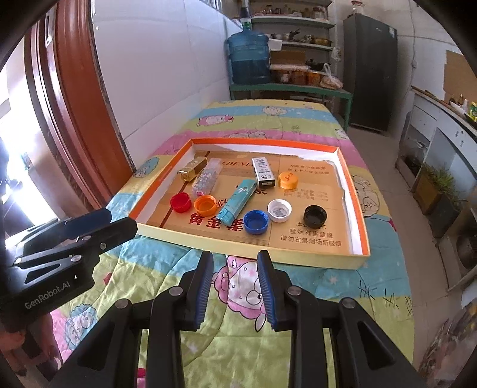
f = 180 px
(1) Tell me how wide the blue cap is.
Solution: Around 3.1 centimetres.
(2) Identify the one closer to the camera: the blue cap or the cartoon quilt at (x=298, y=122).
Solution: The blue cap.
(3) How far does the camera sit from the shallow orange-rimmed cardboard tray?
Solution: Around 22.0 centimetres.
